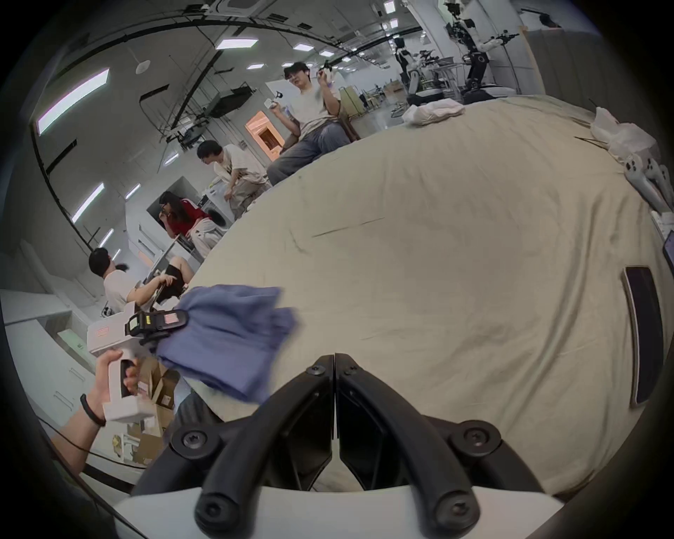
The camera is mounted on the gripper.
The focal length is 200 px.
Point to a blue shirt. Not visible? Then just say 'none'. (x=225, y=335)
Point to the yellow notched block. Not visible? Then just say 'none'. none
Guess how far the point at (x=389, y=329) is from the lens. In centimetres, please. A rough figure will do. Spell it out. Twenty centimetres.
